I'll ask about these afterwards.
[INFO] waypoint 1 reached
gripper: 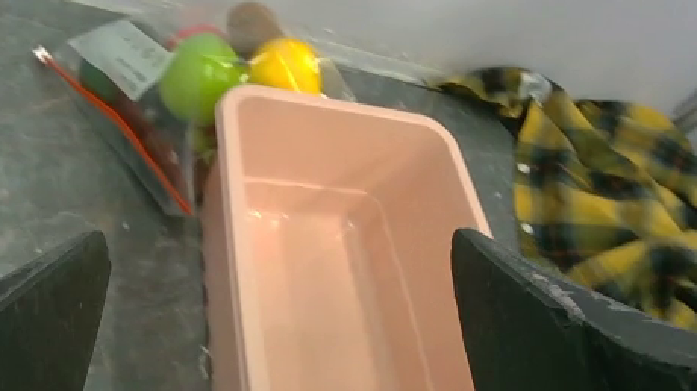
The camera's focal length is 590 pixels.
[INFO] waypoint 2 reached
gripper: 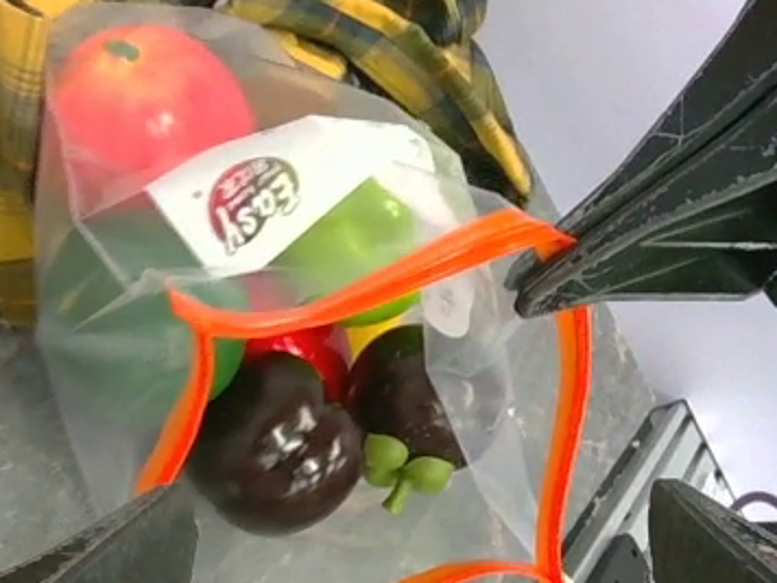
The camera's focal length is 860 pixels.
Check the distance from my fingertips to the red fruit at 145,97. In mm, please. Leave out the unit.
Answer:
213
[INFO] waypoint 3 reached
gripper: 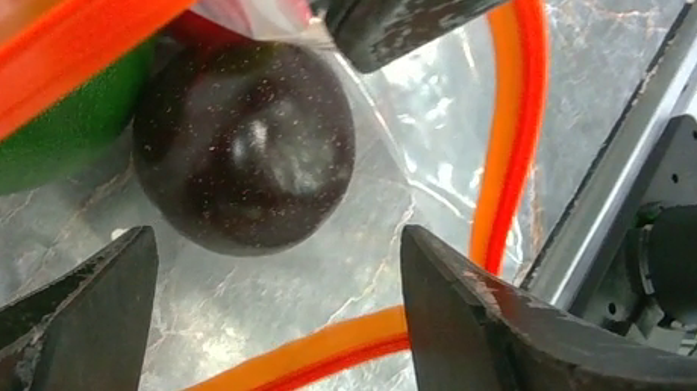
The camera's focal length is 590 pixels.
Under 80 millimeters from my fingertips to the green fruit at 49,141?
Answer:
yes
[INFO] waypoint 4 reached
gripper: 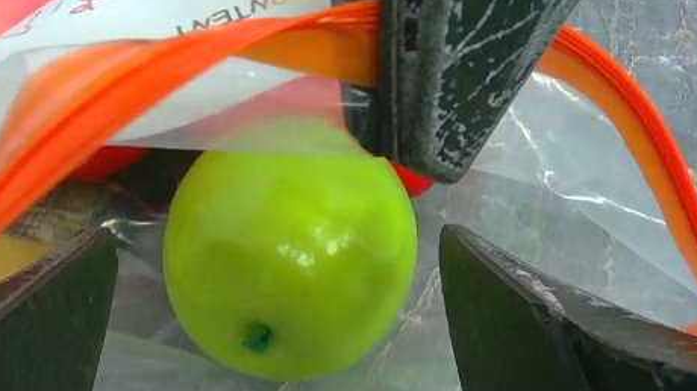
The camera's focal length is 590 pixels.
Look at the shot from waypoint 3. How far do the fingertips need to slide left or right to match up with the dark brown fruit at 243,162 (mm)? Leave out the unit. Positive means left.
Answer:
8
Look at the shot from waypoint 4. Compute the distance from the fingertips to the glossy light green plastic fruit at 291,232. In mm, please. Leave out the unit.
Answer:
6
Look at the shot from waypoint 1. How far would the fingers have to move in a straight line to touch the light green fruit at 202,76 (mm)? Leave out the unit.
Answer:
343
